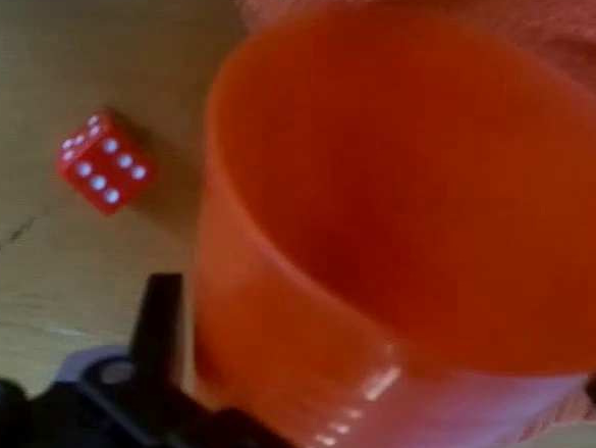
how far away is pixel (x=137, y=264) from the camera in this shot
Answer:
17.6 centimeters
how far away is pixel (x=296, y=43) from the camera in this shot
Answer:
13.8 centimeters
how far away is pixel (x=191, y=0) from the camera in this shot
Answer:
15.6 centimeters
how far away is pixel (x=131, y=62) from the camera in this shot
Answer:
15.7 centimeters
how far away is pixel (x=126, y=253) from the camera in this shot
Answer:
17.4 centimeters
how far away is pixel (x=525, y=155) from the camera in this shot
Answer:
15.1 centimeters
